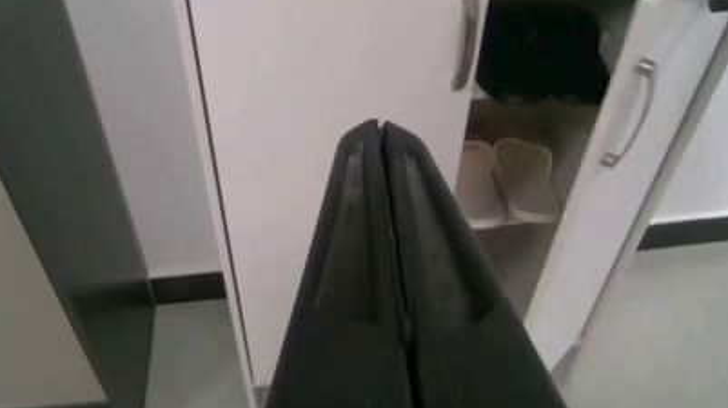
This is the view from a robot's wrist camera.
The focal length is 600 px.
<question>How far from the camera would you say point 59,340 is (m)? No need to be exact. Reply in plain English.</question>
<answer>Along the camera's viewing axis, point 59,340 is 0.71 metres out.</answer>
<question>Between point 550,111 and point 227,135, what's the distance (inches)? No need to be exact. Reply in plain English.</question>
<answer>The vector from point 550,111 to point 227,135 has a length of 22 inches.</answer>
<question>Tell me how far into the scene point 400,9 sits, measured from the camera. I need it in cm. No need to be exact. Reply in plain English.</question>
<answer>Measured from the camera, point 400,9 is 50 centimetres away.</answer>
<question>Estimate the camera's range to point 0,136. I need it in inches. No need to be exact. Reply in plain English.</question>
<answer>Relative to the camera, point 0,136 sits at a depth of 21 inches.</answer>
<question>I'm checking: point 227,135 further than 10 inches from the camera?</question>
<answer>yes</answer>
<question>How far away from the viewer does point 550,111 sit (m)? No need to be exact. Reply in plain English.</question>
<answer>The distance from the camera to point 550,111 is 0.90 metres.</answer>
